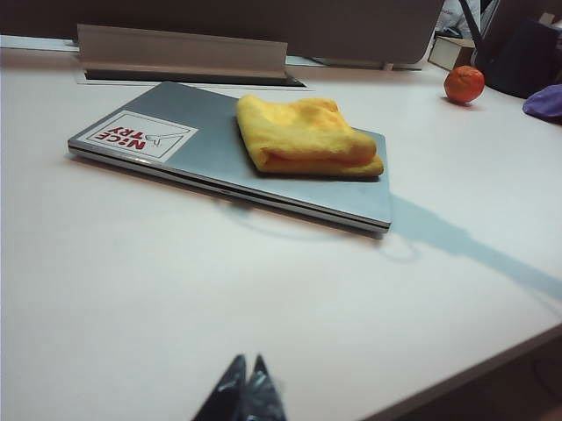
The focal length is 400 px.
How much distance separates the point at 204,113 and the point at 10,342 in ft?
1.127

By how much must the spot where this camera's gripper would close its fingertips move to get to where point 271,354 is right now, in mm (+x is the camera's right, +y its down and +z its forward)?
(-2, 54, 162)

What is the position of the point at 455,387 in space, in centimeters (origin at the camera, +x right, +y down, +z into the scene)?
(11.6, 12.2, 27.9)

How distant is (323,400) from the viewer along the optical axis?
0.238 metres

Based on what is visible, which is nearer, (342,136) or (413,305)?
(413,305)

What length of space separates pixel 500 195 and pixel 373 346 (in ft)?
1.127

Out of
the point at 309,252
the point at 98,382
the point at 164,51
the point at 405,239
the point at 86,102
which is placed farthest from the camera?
the point at 164,51

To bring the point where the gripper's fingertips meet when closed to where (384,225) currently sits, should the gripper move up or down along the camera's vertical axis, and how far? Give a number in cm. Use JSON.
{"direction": "up", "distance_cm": 2.4}

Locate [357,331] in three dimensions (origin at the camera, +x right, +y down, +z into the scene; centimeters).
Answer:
(5.0, 8.6, 28.6)

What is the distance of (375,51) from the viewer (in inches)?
36.59

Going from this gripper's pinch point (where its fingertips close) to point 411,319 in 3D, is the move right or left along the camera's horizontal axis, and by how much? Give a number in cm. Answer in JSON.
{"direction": "right", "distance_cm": 10.3}

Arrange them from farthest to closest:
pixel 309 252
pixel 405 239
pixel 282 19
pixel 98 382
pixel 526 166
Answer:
1. pixel 282 19
2. pixel 526 166
3. pixel 405 239
4. pixel 309 252
5. pixel 98 382

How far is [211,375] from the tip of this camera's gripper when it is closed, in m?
0.159

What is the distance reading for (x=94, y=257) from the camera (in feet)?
0.974

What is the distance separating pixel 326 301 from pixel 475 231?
22.0 centimetres

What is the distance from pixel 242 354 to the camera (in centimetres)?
25.2

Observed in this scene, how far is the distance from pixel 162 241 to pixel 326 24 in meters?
0.675

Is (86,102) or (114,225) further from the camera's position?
(86,102)

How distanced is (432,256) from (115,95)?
46.3 cm

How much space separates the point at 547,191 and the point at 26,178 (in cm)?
62.9

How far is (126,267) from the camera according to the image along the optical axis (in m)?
0.294

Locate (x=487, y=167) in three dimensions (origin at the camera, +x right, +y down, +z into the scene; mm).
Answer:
(293, -64, 590)

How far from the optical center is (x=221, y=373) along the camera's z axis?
0.786 ft

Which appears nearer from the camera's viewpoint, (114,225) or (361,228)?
(114,225)

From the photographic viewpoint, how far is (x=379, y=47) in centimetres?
92.7

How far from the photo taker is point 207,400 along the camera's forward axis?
8.06 inches

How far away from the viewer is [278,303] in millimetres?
293
